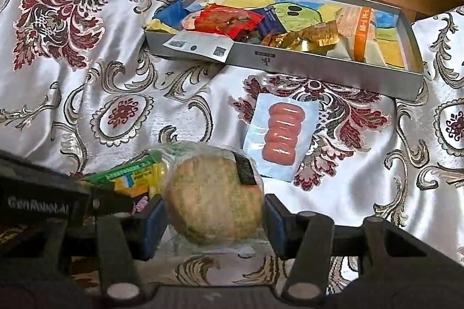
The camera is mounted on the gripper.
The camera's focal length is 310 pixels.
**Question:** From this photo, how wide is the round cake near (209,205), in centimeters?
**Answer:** 4.0 cm

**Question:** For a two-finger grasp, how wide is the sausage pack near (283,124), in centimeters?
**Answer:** 6.1 cm

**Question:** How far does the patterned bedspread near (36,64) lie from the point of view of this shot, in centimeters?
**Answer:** 31.6 cm

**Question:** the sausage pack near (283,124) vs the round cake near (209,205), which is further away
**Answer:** the sausage pack

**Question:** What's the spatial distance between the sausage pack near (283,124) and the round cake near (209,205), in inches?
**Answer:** 7.4 in

